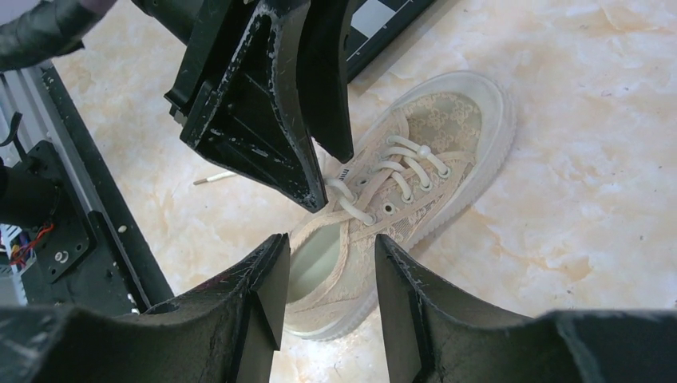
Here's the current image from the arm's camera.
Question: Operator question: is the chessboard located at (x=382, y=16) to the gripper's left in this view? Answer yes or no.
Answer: No.

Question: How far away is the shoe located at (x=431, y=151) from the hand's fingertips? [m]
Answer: 0.147 m.

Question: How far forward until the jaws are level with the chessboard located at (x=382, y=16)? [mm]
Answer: 265 mm.

